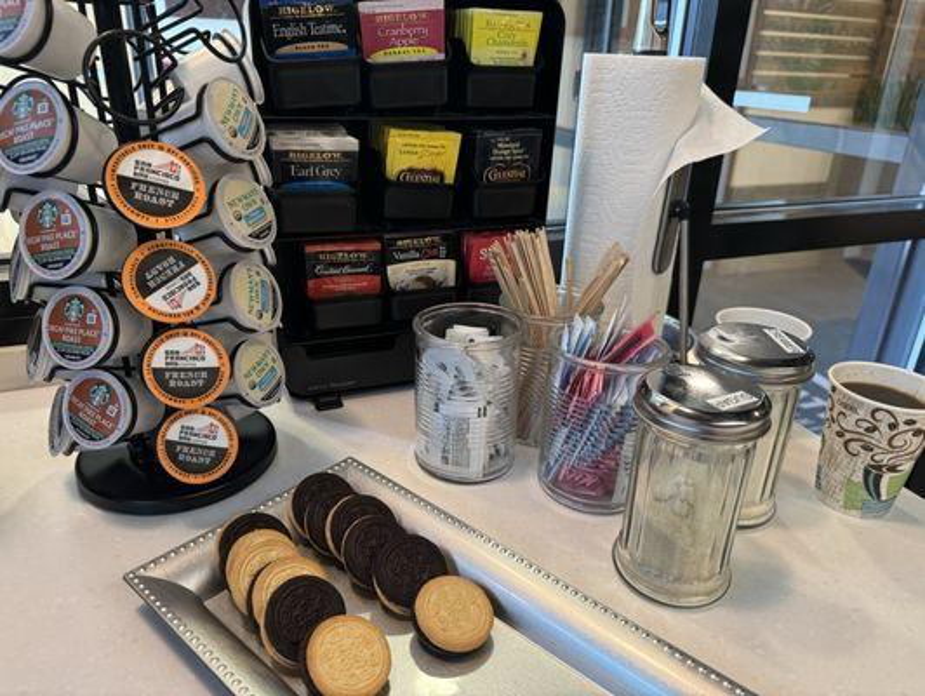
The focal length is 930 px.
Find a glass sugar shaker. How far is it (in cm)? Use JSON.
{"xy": [687, 482], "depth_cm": 51.9}
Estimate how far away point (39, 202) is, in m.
0.525
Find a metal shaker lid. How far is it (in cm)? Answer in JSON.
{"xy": [703, 404], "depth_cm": 49.2}
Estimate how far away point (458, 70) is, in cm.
68.9
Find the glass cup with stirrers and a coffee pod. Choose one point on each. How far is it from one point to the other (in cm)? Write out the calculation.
Glass cup with stirrers: pixel (545, 310), depth ~ 65.1 cm
Coffee pod: pixel (87, 331), depth ~ 53.9 cm
Gap in the image plane ~ 27.4 cm
Depth gap = 65.1 - 53.9 = 11.2 cm
Total distance = sqrt(gap in the image plane**2 + depth gap**2) = sqrt(27.4**2 + 11.2**2) = 29.6 cm
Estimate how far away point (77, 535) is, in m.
0.563
